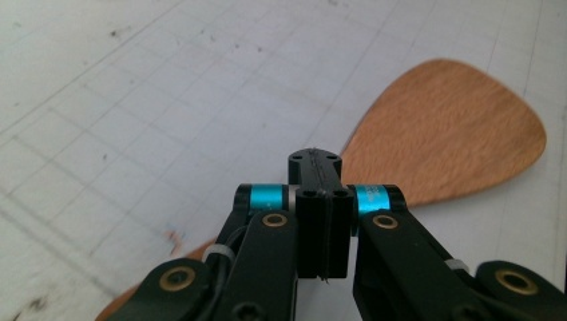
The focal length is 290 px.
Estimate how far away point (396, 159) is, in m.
0.135
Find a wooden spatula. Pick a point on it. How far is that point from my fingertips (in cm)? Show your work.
Where the fingertips would meet: pixel (308, 179), depth ~ 11.4 cm
Wooden spatula: pixel (449, 135), depth ~ 15.0 cm
Ahead = object depth - fingertip depth = 15.0 - 11.4 = 3.6 cm
Right of the fingertips ~ 7.7 cm
Down from the fingertips ~ -2.0 cm
Straight-line distance = sqrt(ahead**2 + right**2 + down**2) = sqrt(3.6**2 + 7.7**2 + (-2.0)**2) = 8.7 cm
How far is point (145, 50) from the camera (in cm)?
17.1
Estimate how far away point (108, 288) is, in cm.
10.8
